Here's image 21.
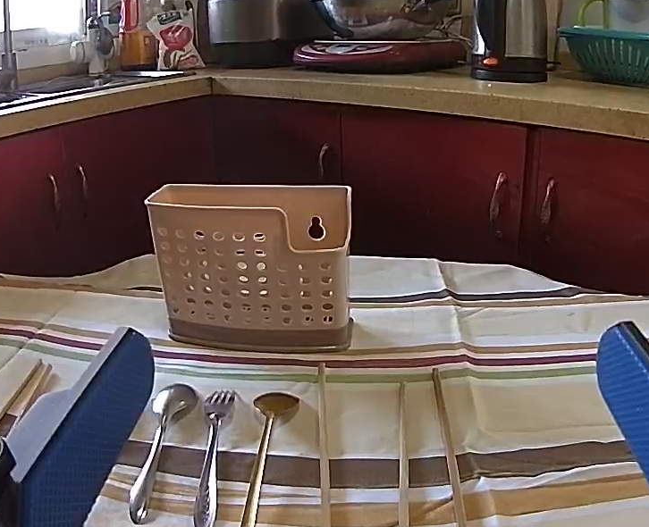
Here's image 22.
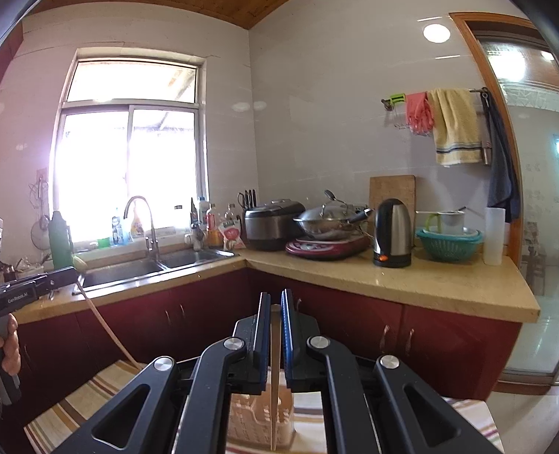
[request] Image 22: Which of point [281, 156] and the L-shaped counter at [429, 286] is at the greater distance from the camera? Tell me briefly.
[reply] I'd go with point [281, 156].
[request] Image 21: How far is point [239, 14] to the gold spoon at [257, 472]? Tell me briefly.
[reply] Estimated: 112.4 centimetres.
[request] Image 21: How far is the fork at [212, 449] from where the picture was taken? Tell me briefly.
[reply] It's about 40.0 centimetres away.
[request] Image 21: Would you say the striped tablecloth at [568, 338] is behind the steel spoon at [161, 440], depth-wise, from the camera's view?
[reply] Yep
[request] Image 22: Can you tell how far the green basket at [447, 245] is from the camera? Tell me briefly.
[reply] It's roughly 64.8 centimetres from the lens.
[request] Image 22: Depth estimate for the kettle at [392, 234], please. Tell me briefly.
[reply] The kettle at [392, 234] sits about 69.7 centimetres away.
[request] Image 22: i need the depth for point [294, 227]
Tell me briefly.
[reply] Depth: 116.6 centimetres.
